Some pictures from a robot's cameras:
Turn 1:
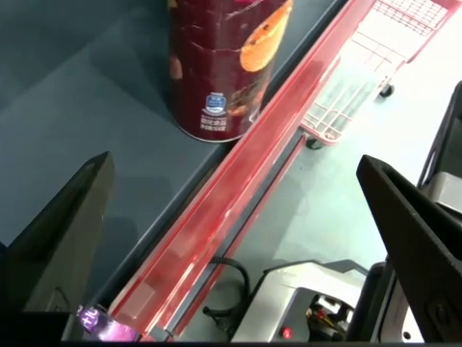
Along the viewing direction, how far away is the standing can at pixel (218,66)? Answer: 16.6 cm.
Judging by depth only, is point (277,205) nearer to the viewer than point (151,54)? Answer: Nope.
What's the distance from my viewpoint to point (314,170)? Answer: 133.2 cm.
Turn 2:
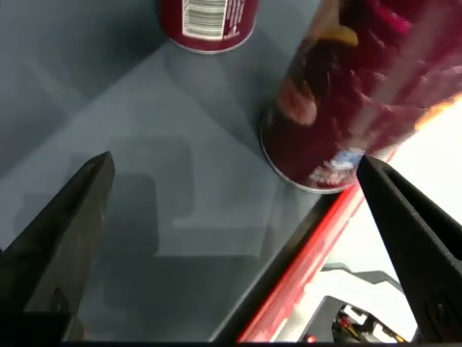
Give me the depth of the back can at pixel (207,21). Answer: 18.5 cm.
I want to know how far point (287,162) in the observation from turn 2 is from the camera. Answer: 17.3 cm.
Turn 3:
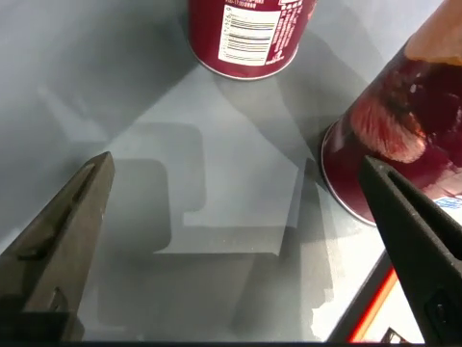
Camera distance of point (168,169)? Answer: 16.1 cm.
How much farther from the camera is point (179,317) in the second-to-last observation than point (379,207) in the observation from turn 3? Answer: 3.4 cm.
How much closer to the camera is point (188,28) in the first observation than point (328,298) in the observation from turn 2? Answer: 73.2 cm.
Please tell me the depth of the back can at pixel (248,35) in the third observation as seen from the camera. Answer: 15.1 cm.
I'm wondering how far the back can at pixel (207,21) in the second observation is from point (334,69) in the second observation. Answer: 10.2 cm.
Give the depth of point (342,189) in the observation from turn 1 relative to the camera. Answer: 131.9 cm.
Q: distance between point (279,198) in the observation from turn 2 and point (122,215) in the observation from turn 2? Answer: 8.6 cm.
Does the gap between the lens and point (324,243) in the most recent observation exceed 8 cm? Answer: Yep.
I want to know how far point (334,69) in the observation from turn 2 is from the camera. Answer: 11.3 cm.
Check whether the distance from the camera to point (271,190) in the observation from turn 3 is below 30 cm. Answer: Yep.
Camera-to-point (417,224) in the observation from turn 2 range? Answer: 9.4 cm.
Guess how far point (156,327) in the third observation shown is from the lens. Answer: 13.4 cm.
